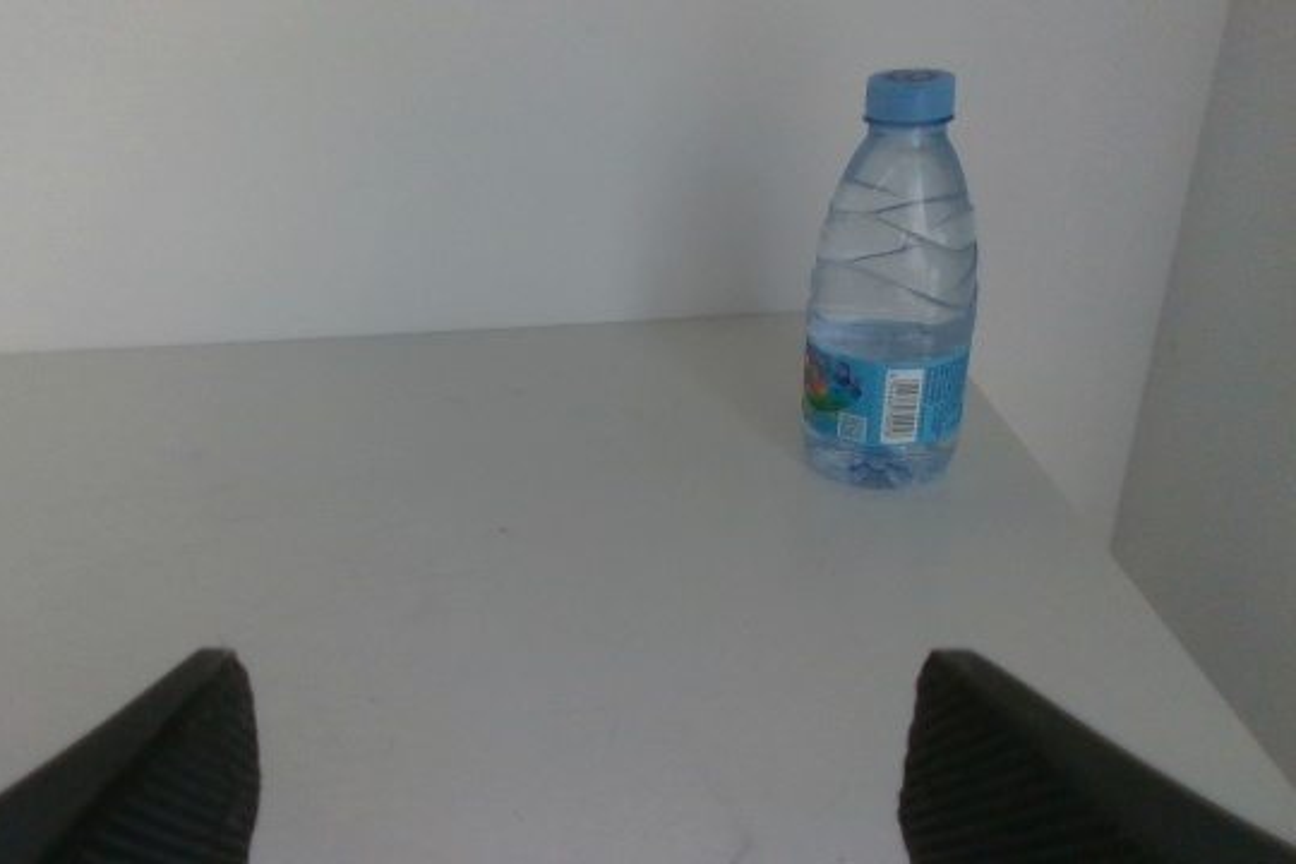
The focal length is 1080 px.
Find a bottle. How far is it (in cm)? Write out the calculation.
Location: (894, 277)
Opposite edges: (867, 484), (924, 71)
Size in the image = sqrt((924 - 867)^2 + (484 - 71)^2) = 417 px
Physical size ≈ 16.4 cm
Depth = focal length * physical size / size in the image = 1080 * 16.4 / 417 = 42.5 cm
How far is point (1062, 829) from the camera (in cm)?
8.8
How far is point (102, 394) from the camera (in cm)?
59.4
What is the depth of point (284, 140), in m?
0.59
